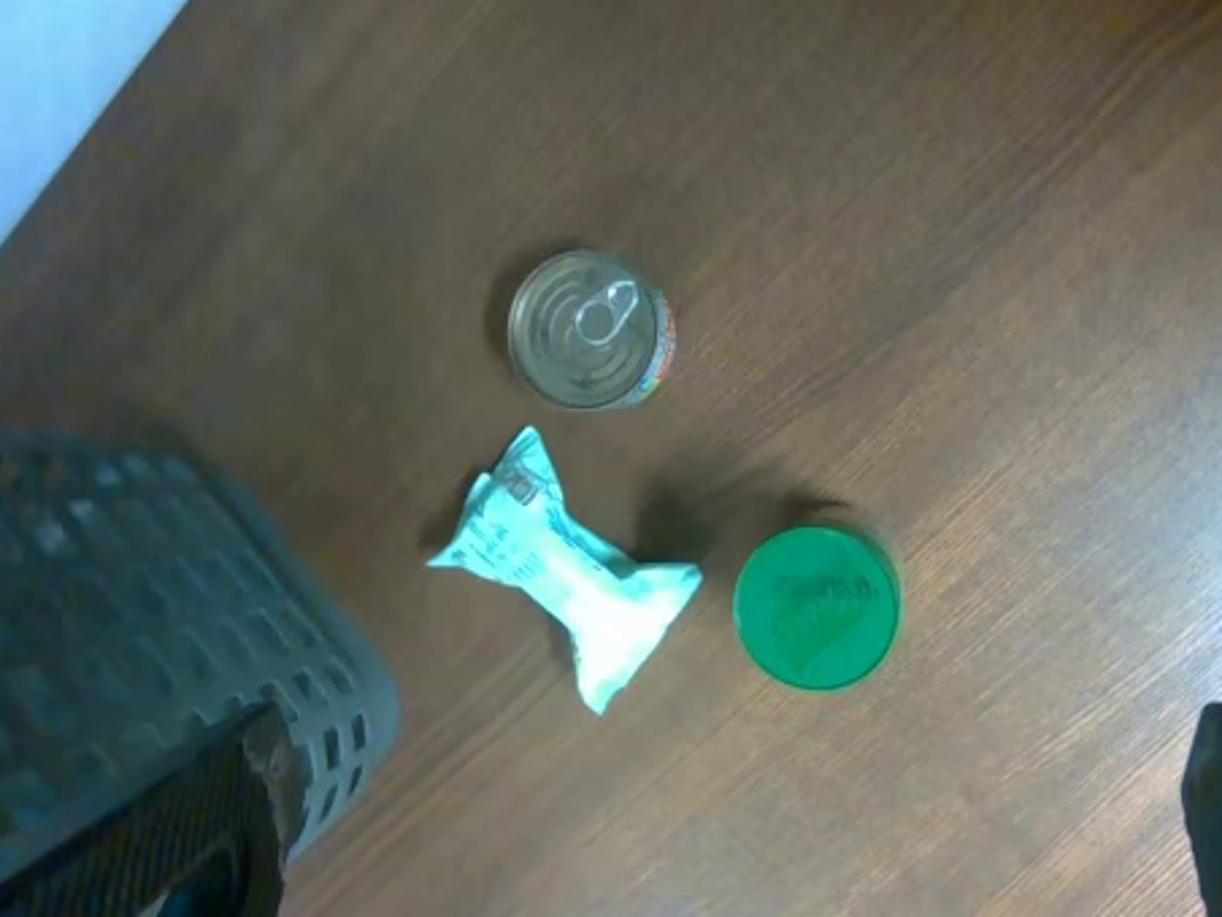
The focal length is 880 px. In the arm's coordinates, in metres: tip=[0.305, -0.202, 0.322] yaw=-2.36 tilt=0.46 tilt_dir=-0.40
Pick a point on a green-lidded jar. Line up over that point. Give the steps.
Green-lidded jar: pixel (817, 582)
Spot straight below the gripper: (876, 499)
Error right in the picture ≈ -0.019 m
Error up in the picture ≈ -0.026 m
Picture right, in the arm's axes = (cos(yaw), sin(yaw)) = (cos(-2.36), sin(-2.36)) = (-0.710, -0.704)
Picture up, in the arm's axes = (-sin(yaw), cos(yaw)) = (0.704, -0.710)
Move = error right × picture right + error up × picture up = -0.019 × (-0.710, -0.704) + (-0.026) × (0.704, -0.710) = (-0.005, 0.032) m
Goal = tip + move = (0.305, -0.202) + (-0.005, 0.032) = (0.300, -0.170) m
Length of the move = √((-0.005)² + 0.032²) = 0.032 m
Lined up before the move (within 0.02 m)? 0.032 ≥ 0.02, so no
